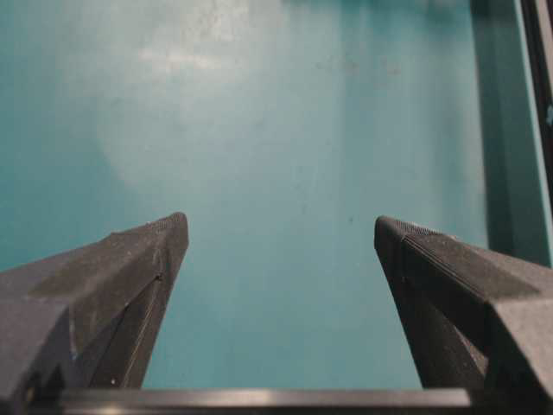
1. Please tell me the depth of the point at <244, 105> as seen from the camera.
33.7 centimeters
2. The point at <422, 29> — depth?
37.9 centimeters
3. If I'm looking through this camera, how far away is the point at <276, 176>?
31.1 centimeters
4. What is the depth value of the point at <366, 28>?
37.7 centimeters
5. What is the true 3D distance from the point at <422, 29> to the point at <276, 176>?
16.1 centimeters
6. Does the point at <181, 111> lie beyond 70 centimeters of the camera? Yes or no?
no
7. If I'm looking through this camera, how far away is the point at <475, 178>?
31.6 centimeters
